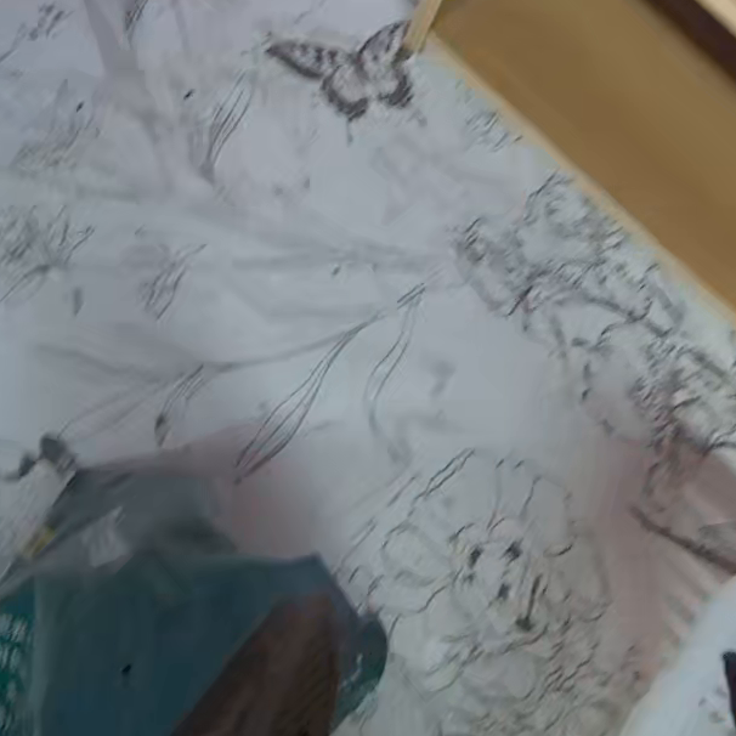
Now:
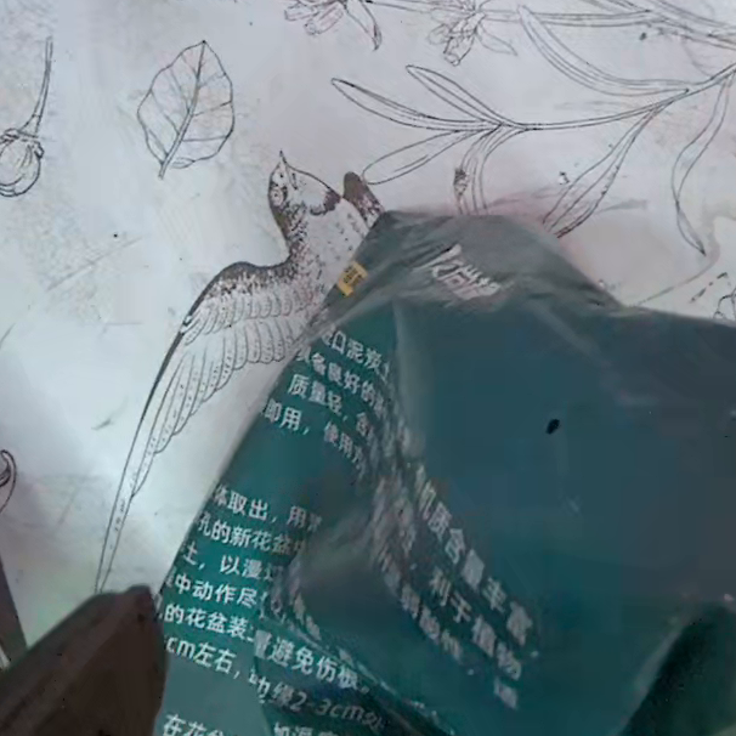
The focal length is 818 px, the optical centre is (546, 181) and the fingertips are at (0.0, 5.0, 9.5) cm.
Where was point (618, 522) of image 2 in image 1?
out of view
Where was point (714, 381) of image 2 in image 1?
[251, 612]
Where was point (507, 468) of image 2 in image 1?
[94, 715]
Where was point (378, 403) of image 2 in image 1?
[22, 672]
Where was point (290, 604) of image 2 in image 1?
out of view
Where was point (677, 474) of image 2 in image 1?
[206, 692]
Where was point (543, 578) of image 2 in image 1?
out of view
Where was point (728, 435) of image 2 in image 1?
[230, 661]
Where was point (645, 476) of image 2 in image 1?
[184, 698]
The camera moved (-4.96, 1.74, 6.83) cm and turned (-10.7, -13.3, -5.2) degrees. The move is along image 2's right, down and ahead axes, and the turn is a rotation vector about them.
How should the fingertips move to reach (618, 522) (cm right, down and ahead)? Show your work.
Match in image 1: out of view, so can't triangulate
Depth ≈ 11.0 cm
Right of the camera ≈ 1.0 cm
Down from the camera ≈ 4.3 cm
From the fingertips = (right, down, depth) - fingertips = (1.0, 4.3, 11.0) - (0.0, 5.0, 9.5) = (1.0, -0.7, 1.5) cm
Would the fingertips close on that exact spot? no
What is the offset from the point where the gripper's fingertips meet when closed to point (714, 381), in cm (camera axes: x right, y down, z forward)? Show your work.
Match in image 1: (251, 612)
Lens distortion: small
Corrected for the turn = (251, 612) rotated by (10.7, 13.3, 5.2) degrees = (439, 398)
Shift in x = 439 - 714 = -275 px
Pixels from centre = 439 - 546 = -107 px
Depth = (focal length · move right - pixels from centre · move ahead) / shift = (818 · (-4.96) - (-107) · 6.83) / (-275) = (-4057.28 - (-730.81)) / (-275) = -3326.47 / (-275) = 12.1 cm
Right of the camera ≈ 2.5 cm
Down from the camera ≈ 2.8 cm
From the fingertips = (right, down, depth) - fingertips = (2.5, 2.8, 12.1) - (0.0, 5.0, 9.5) = (2.5, -2.2, 2.6) cm
Would the fingertips close on that exact spot? no
